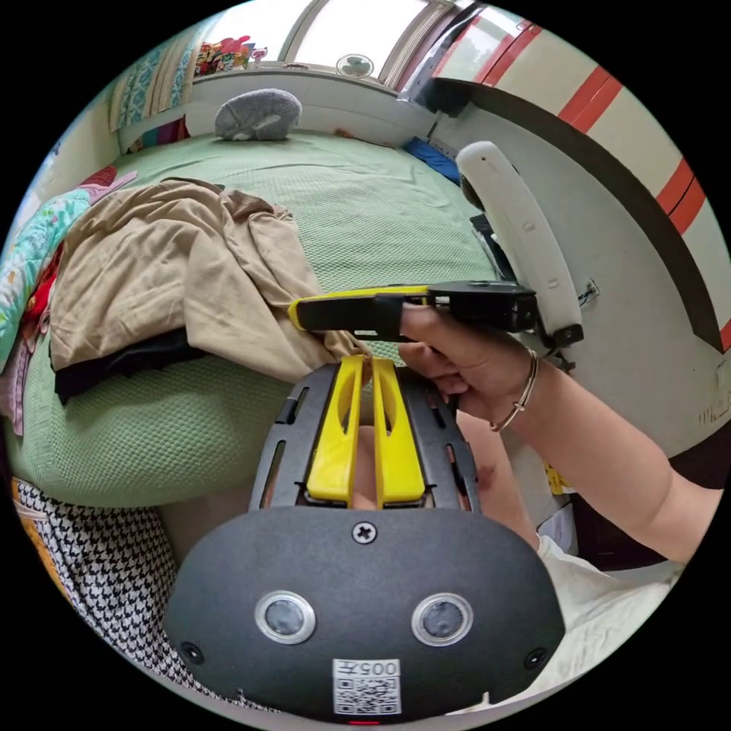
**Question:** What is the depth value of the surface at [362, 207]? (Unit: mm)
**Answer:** 418

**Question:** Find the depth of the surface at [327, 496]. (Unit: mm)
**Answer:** 61

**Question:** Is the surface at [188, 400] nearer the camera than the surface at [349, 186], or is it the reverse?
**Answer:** surface at [188, 400]

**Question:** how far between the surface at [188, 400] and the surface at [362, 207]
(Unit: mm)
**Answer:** 509

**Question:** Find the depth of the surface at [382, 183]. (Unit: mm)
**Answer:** 521

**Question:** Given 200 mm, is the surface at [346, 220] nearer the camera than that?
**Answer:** No.

